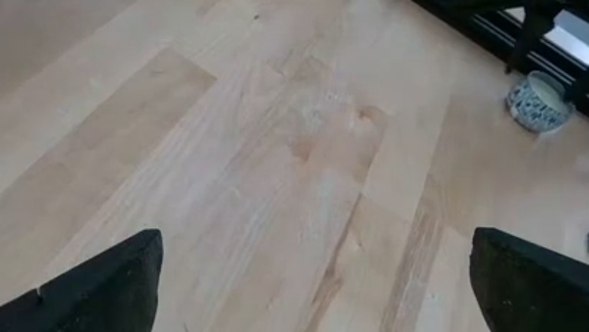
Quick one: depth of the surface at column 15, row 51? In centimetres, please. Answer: Roughly 30.2 cm.
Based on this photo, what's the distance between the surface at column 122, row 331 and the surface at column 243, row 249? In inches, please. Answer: I get 8.3 in.
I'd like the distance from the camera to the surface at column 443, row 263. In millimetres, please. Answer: I'd estimate 355 mm.
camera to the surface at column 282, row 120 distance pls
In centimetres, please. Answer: Close to 36.7 cm.
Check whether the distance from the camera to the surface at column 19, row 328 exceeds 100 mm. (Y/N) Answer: N
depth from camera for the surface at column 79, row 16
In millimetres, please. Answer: Approximately 341 mm.
